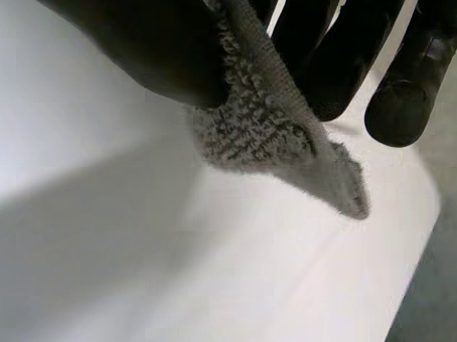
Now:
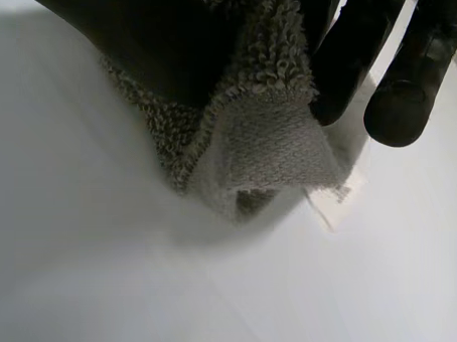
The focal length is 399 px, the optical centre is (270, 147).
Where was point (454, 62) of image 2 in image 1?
hidden
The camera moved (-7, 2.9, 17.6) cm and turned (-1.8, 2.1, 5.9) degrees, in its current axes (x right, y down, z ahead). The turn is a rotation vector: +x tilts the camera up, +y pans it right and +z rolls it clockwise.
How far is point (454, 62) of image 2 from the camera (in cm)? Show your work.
Same point in image 1: hidden, so can't triangulate
Depth: about 56.0 cm
